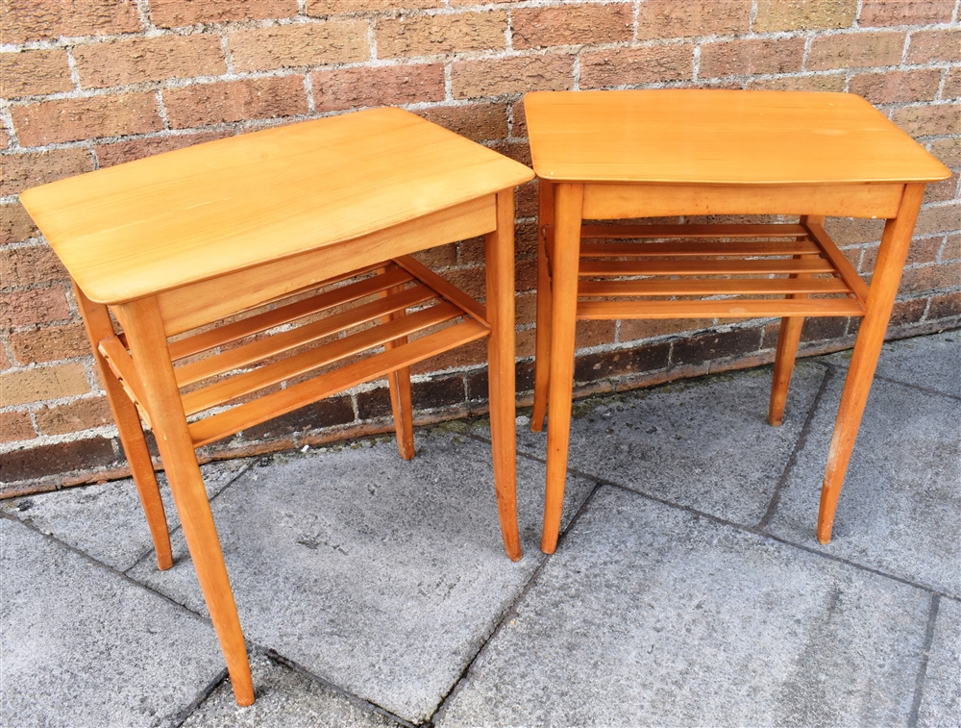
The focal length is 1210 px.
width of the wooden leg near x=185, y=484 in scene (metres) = 0.04
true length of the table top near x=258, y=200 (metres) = 0.55
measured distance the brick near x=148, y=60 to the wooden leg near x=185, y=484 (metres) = 0.60
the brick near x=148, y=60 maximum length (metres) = 0.19
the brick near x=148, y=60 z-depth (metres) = 1.59
